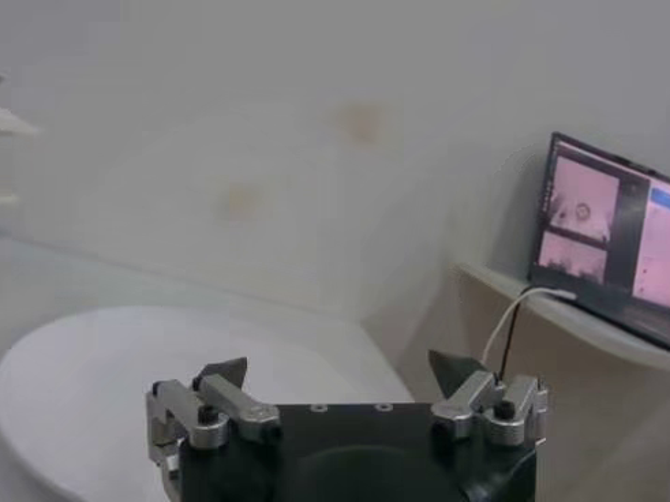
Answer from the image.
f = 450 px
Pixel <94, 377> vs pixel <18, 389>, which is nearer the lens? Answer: pixel <18, 389>
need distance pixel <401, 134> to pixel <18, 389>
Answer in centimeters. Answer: 62
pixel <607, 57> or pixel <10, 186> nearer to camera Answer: pixel <10, 186>
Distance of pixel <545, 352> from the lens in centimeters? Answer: 87
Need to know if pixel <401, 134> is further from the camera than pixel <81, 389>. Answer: Yes.
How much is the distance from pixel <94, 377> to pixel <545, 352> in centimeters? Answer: 79
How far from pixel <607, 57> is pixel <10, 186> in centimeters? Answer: 98
